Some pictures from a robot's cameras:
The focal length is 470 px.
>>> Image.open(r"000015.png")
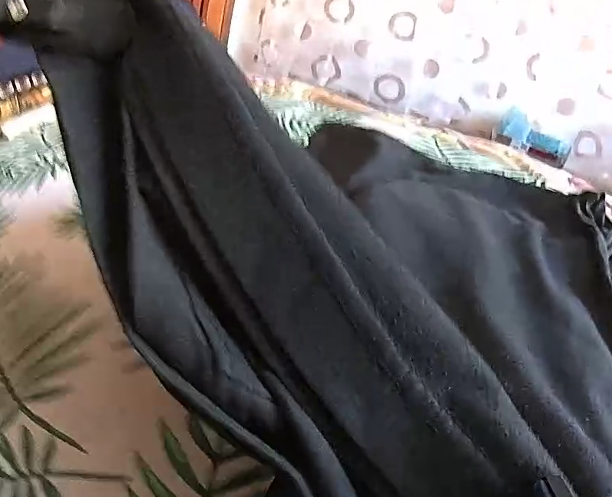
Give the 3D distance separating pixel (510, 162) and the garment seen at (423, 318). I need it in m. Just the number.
1.27
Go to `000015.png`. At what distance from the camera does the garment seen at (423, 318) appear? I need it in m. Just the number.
0.10
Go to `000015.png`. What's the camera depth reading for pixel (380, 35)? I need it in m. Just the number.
2.02
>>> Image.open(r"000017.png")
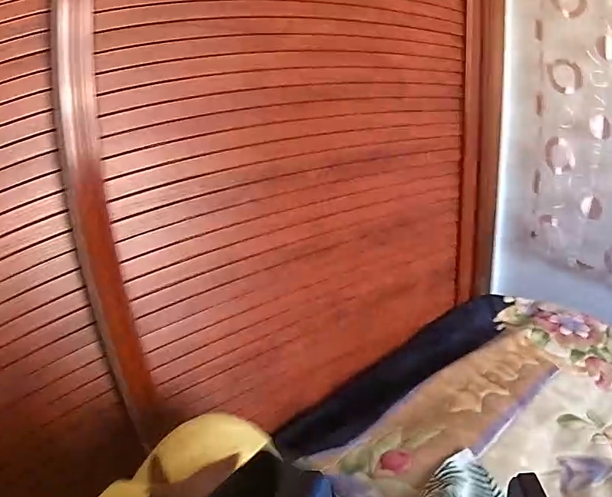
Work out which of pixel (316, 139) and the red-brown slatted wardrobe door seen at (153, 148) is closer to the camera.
red-brown slatted wardrobe door seen at (153, 148)
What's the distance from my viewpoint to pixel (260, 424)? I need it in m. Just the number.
0.61
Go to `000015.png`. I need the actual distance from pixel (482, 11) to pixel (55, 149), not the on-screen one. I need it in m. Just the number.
1.96
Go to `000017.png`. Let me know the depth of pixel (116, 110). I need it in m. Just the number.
0.42
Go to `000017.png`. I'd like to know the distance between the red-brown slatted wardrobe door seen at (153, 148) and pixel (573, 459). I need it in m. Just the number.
0.67
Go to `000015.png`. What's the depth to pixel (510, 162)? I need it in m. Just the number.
1.24
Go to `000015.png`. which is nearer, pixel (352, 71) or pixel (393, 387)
pixel (393, 387)
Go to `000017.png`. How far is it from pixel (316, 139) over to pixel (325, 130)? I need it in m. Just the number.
0.02
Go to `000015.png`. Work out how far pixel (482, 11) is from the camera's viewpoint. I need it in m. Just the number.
1.79
